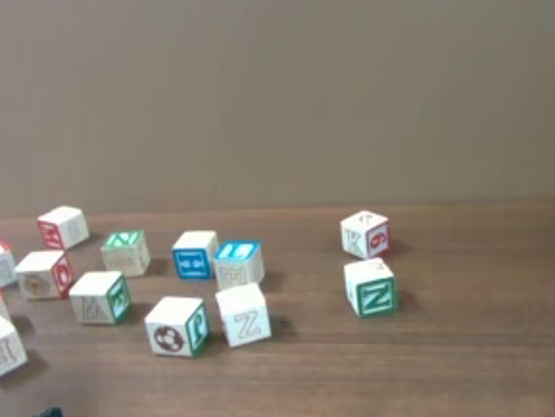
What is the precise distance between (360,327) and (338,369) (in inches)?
1.86

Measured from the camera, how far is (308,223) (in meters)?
0.606

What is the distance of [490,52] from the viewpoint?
21.58 inches

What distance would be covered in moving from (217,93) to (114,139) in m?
0.125

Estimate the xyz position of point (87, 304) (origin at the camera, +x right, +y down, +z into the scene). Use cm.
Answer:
(-13.9, 7.2, 48.9)

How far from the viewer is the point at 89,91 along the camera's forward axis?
65.3 centimetres

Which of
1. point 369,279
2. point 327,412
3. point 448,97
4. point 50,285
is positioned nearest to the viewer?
point 327,412

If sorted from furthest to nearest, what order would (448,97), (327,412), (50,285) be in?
(448,97) > (50,285) > (327,412)

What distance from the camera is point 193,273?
0.536m

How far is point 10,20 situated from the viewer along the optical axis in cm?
63.9

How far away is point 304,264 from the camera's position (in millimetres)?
534

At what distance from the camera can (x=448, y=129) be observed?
0.587 meters

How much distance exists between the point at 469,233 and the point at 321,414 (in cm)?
25.0

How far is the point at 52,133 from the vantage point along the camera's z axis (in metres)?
0.683

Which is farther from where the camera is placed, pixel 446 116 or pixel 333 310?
pixel 446 116

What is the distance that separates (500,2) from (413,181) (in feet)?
0.616

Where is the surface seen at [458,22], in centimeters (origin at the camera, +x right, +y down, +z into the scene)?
(16.2, -16.7, 54.3)

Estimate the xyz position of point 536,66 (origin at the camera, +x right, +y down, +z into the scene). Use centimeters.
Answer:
(23.7, -13.0, 54.4)

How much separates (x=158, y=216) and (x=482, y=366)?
0.402 m

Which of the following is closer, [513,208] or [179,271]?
[179,271]

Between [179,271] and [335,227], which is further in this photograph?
[335,227]

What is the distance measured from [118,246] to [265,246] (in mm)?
126

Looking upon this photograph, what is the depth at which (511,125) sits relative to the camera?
0.572 meters
